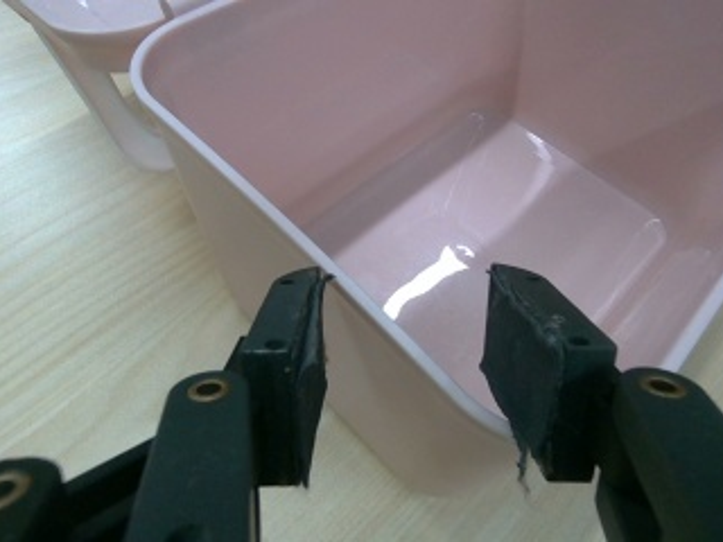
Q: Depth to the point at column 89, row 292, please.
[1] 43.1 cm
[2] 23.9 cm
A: 2
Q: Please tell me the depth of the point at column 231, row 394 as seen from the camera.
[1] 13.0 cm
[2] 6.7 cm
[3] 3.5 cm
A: 2
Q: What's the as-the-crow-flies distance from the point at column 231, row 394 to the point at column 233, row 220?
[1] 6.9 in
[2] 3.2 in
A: 2
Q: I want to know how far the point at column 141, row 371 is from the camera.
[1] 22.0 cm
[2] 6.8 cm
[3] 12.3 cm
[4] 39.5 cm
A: 1
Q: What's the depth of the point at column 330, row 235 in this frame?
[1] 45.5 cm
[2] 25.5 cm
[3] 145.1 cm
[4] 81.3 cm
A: 2
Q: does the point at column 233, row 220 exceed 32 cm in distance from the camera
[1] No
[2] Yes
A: 1
